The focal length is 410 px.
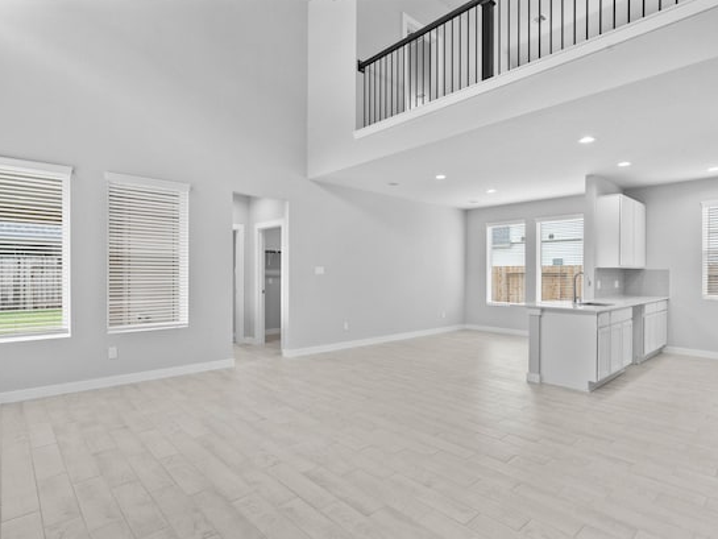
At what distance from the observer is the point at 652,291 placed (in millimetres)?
6317

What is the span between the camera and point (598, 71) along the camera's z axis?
3103 millimetres

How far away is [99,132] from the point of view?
445cm

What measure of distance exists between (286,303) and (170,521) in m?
4.05

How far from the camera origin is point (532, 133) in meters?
4.01

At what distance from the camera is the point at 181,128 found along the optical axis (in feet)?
16.5

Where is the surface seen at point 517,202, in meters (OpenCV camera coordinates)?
(3.13, -1.32, 8.00)

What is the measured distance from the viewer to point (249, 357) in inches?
235

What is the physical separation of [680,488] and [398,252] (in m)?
5.65

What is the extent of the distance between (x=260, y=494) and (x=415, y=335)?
5785mm

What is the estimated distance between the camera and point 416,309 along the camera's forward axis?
792cm

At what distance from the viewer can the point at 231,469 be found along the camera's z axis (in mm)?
2568

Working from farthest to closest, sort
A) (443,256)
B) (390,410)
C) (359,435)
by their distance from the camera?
(443,256)
(390,410)
(359,435)

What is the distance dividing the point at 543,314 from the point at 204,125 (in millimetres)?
4661

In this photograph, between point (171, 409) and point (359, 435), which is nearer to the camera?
point (359, 435)

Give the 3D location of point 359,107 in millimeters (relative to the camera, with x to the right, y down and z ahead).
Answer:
(10, -2321, 5899)

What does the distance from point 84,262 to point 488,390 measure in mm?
4383

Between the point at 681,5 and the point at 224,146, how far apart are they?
15.6 feet

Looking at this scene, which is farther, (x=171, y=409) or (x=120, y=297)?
(x=120, y=297)

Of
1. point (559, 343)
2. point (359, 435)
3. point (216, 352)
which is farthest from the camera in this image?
point (216, 352)

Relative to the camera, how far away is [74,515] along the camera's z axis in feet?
6.95

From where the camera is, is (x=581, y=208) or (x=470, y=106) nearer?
(x=470, y=106)

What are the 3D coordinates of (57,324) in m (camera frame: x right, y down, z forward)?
(-3.05, 0.56, 4.26)
